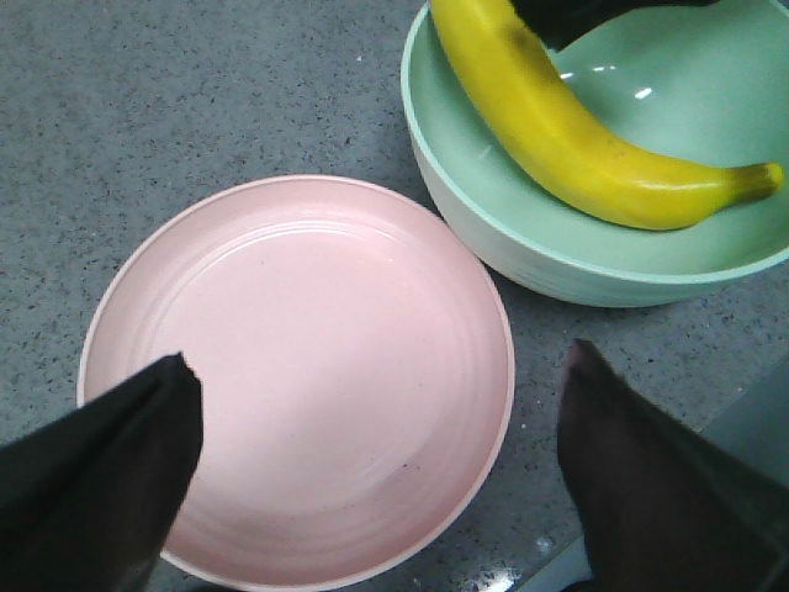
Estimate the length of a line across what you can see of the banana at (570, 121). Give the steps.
Real size ~ 15.3 cm
Opposite edges: (440, 42), (716, 210)
Size in the image = sqrt((716 - 440)**2 + (210 - 42)**2) = 323 px
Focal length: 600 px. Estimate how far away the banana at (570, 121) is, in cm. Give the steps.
Depth = focal length * real size / size in the image = 600 * 15.3 / 323 = 28.4 cm
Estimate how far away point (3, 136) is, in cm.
36.5
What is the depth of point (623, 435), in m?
0.09
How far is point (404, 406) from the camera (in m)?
0.29
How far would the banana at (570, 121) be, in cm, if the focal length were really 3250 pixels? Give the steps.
Depth = focal length * real size / size in the image = 3250 * 15.3 / 323 = 153.9 cm
